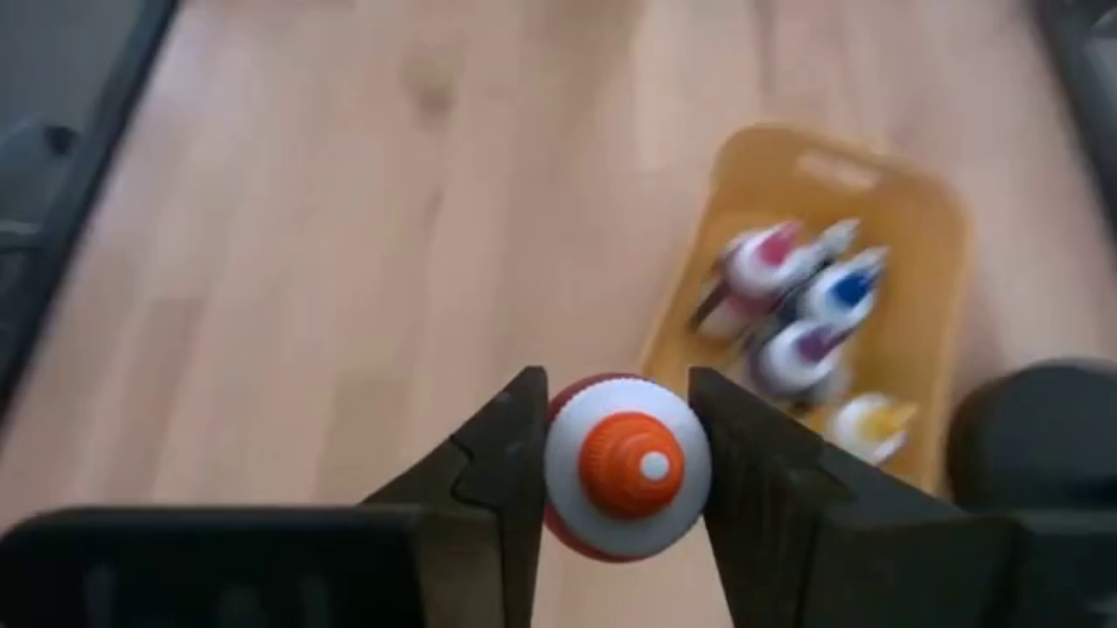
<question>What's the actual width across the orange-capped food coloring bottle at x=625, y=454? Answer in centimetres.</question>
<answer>Width-wise, the orange-capped food coloring bottle at x=625, y=454 comes in at 2.6 centimetres.</answer>
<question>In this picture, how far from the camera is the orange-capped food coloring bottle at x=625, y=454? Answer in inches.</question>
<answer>From where the picture was taken, the orange-capped food coloring bottle at x=625, y=454 is about 3.2 inches away.</answer>
